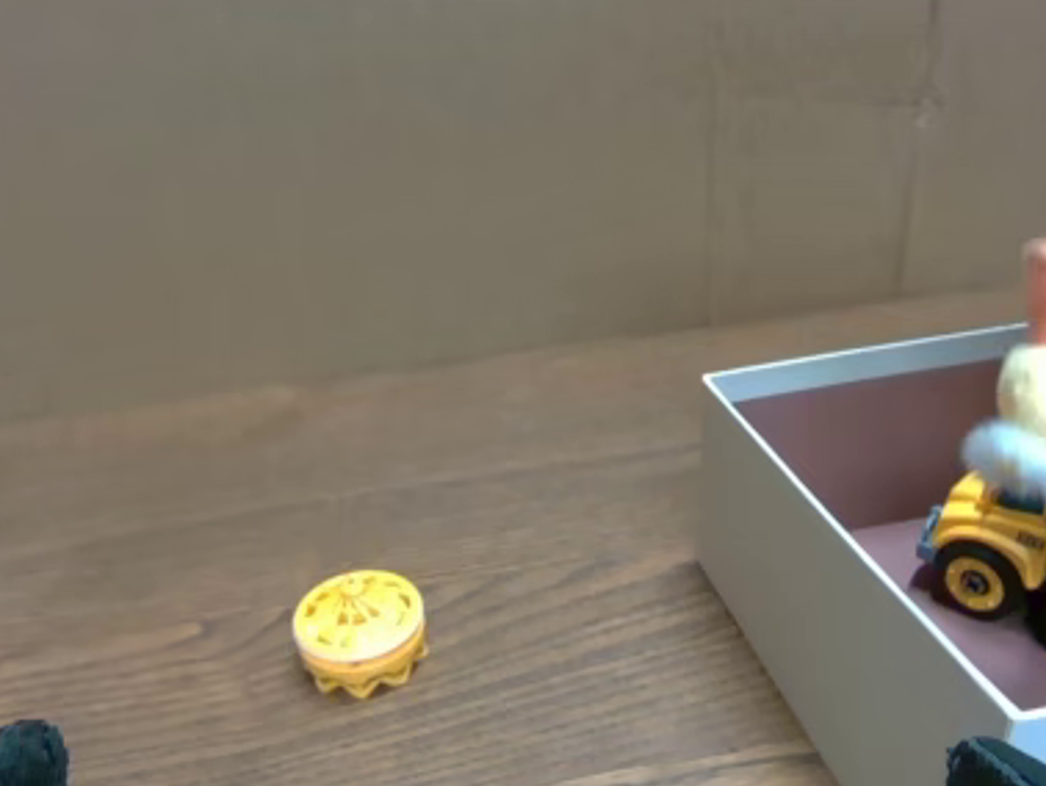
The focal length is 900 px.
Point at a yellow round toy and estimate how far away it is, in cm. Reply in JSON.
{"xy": [361, 615], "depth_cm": 34.8}
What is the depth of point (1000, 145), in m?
0.60
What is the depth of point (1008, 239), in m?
0.64
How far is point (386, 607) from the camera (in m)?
0.35
